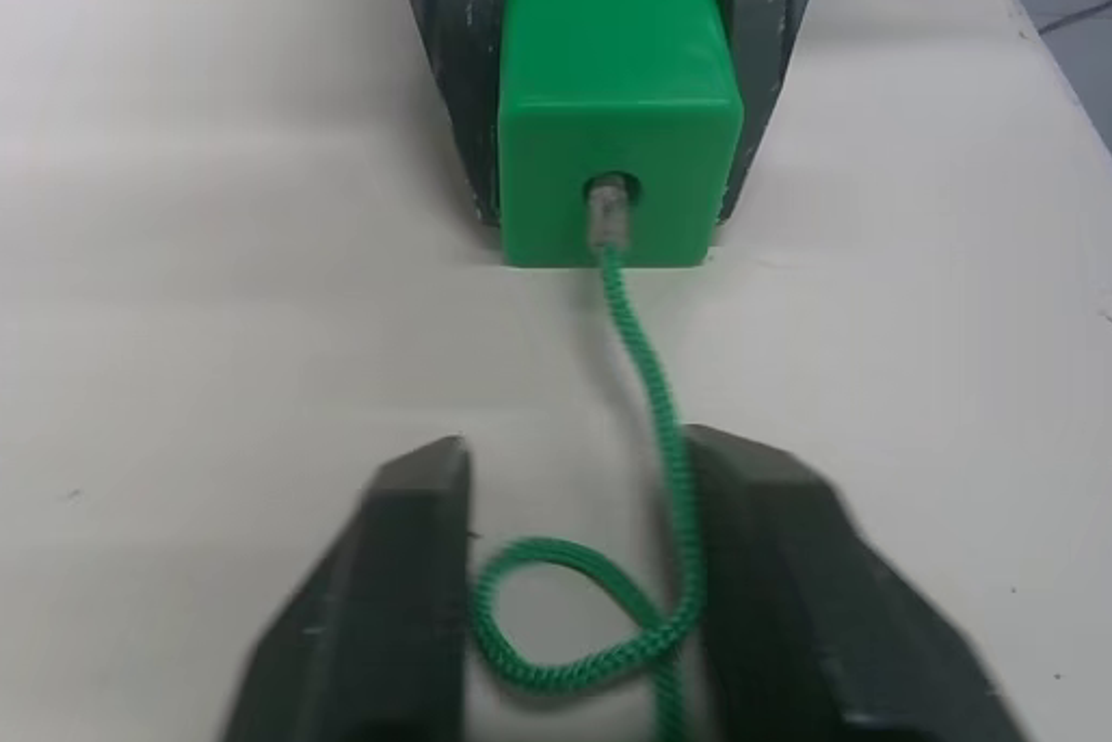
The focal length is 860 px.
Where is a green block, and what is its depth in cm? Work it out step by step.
Position in the image: (617, 76)
Endpoints: (498, 117), (740, 117)
Span in the image = 740 - 498 = 242 px
True span ≈ 2.9 cm
Depth = focal length × true span / span in the image = 860 × 2.9 / 242 = 10.3 cm
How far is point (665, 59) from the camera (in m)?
0.10
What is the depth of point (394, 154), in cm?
13.3
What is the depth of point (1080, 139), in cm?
13.2
